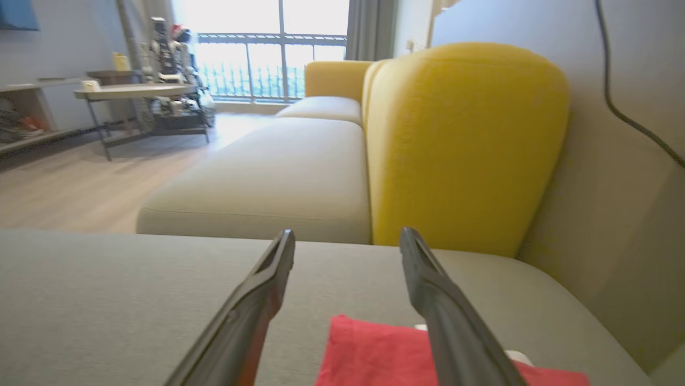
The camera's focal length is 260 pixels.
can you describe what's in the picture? two dark gripper fingers reach over a grey seat with a red cloth on it, with a yellow backrest, a small table and a bright window behind.
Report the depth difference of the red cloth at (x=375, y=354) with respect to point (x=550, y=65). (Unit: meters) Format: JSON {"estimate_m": -0.162}
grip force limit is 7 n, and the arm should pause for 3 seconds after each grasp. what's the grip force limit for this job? 7 n
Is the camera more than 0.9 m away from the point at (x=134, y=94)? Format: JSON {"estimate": true}
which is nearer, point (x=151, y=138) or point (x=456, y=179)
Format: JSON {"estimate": "point (x=456, y=179)"}
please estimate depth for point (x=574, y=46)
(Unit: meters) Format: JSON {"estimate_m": 0.382}
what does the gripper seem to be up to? it seems to be reaching for the red fabric on the seat.
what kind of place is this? it looks like a living room with a long sofa and a big window at the far end.
